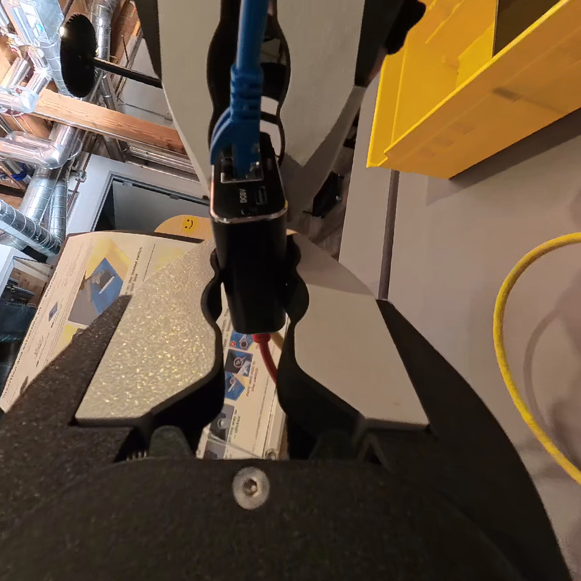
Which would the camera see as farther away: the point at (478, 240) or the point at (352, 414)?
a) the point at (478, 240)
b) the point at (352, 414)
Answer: a
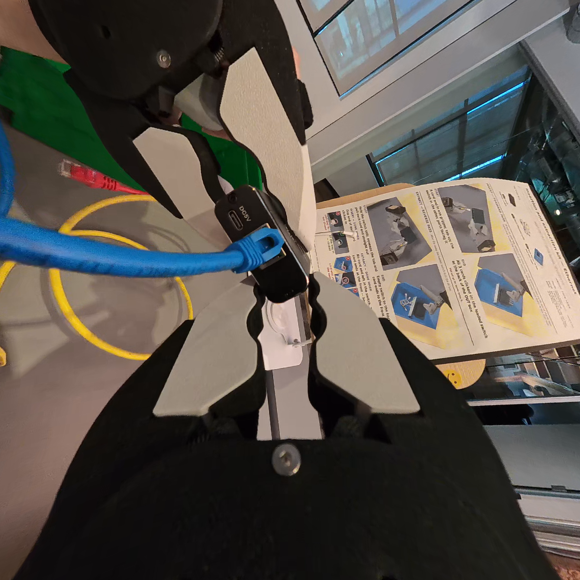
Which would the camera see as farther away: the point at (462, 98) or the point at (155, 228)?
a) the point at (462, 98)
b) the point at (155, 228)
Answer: a
